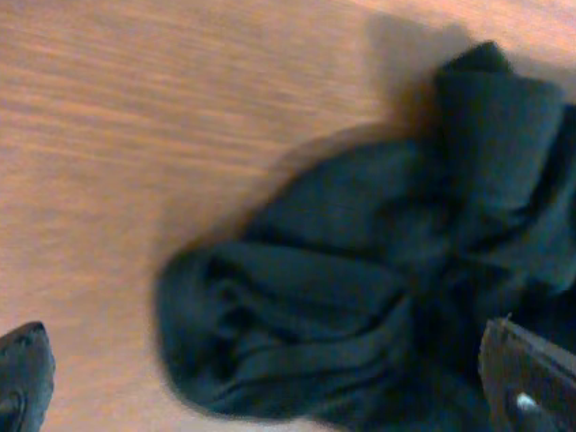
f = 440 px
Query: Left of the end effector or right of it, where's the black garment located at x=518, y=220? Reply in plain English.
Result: Confirmed: right.
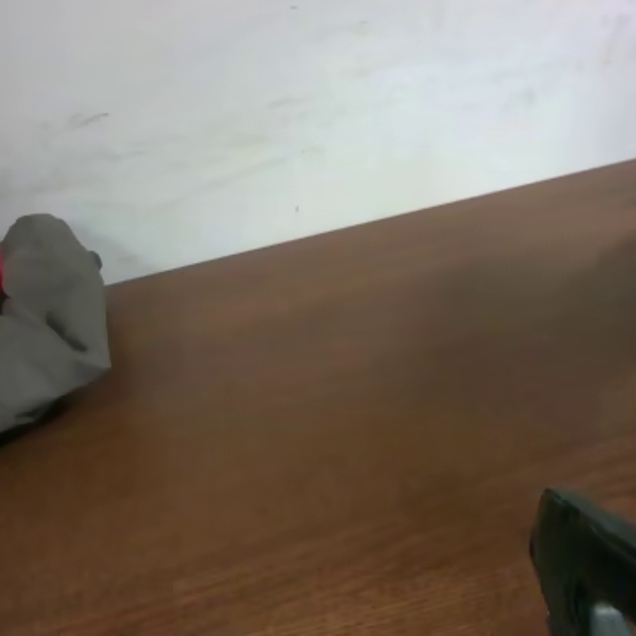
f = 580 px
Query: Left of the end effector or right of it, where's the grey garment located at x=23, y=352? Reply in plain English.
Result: Confirmed: left.
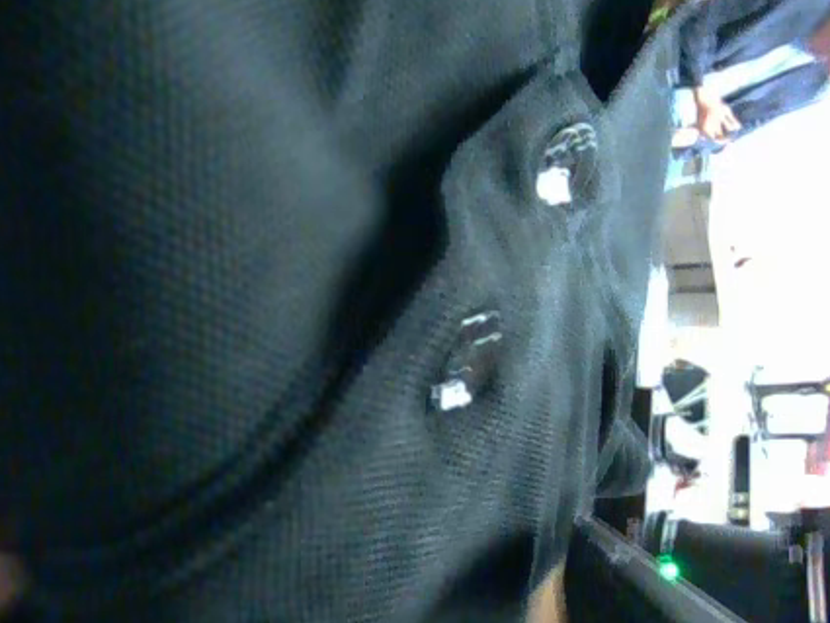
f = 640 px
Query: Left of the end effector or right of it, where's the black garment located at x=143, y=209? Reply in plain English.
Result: Confirmed: left.
